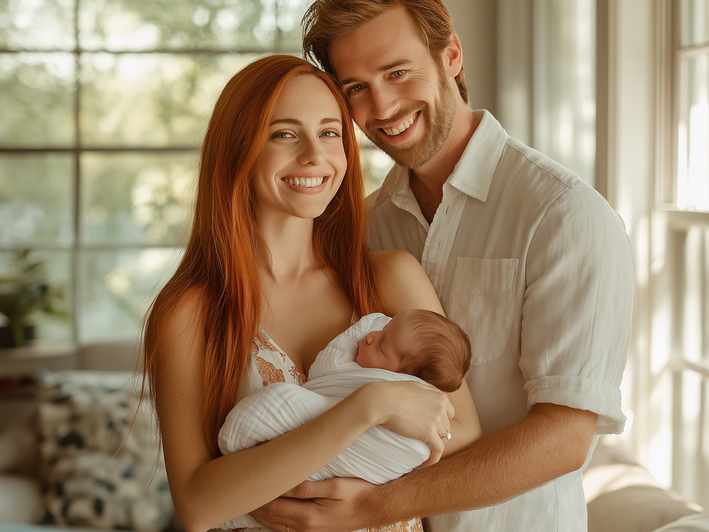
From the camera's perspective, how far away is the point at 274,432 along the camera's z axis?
1212 millimetres

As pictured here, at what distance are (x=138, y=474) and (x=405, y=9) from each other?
7.19ft

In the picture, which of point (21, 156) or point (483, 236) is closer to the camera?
point (483, 236)

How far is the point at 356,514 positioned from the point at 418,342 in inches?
11.7

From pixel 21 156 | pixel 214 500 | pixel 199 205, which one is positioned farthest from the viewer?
pixel 21 156

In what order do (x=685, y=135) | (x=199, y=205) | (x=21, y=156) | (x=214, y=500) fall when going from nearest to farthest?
(x=214, y=500) < (x=199, y=205) < (x=685, y=135) < (x=21, y=156)

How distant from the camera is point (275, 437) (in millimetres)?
1216

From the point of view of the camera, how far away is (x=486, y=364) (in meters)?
1.42

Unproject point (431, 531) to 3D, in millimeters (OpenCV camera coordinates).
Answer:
(142, 494, 1425)

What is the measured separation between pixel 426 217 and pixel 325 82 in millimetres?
386

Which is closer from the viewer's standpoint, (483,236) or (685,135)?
(483,236)

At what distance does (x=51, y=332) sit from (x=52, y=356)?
0.20 meters

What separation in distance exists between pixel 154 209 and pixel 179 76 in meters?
0.78

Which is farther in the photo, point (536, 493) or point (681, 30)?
point (681, 30)

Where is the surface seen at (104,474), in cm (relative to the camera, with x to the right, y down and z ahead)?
(-99, 82, 295)

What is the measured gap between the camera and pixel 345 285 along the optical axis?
1.49 metres

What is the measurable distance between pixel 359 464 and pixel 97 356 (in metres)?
2.60

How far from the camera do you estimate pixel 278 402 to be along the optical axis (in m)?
1.21

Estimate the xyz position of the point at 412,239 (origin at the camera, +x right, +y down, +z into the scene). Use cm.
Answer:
(13, -6, 167)

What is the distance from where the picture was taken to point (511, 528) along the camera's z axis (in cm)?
137

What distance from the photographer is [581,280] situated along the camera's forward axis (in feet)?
4.26

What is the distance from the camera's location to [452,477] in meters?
1.25

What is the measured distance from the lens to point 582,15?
3111mm
